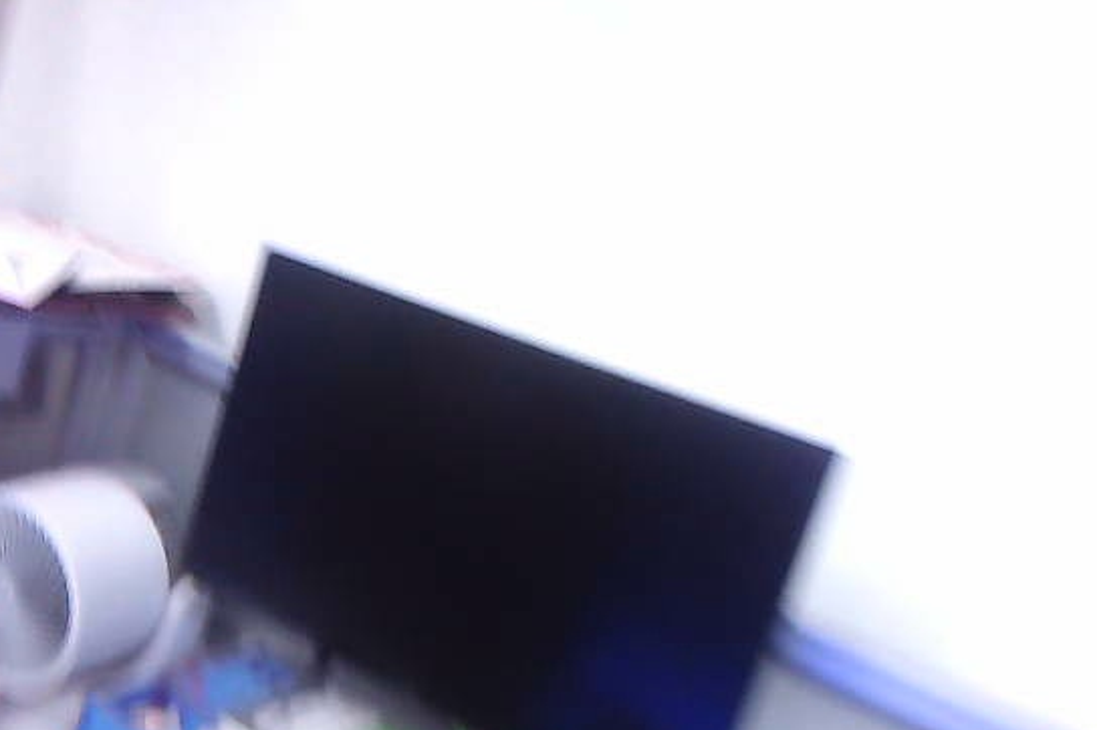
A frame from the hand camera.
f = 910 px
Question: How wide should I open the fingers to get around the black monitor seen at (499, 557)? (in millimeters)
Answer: I'd put it at 298 mm.

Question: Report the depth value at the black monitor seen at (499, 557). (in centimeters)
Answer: About 69.7 cm from the camera.

